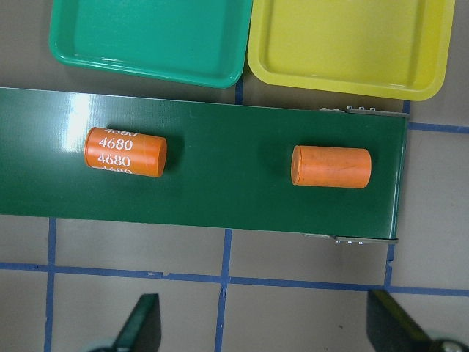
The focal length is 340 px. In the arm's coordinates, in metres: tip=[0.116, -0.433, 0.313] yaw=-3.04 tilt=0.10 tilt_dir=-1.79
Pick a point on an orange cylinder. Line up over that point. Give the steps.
Orange cylinder: pixel (118, 150)
Going straight down, the gripper lands at: (240, 221)
Gap right in the image ≈ -0.135 m
Gap up in the image ≈ 0.087 m
Image right, in the arm's axes = (cos(yaw), sin(yaw)) = (cos(-3.04), sin(-3.04)) = (-0.995, -0.101)
Image up, in the arm's axes = (-sin(yaw), cos(yaw)) = (0.101, -0.995)
Move = gap right · image right + gap up · image up = -0.135 · (-0.995, -0.101) + 0.087 · (0.101, -0.995) = (0.143, -0.073) m
Goal = tip + move = (0.116, -0.433) + (0.143, -0.073) = (0.259, -0.506) m
Distance to move = √(0.143² + (-0.073)²) = 0.161 m
Lined up already (within 0.02 m)? 0.161 ≥ 0.02, so no
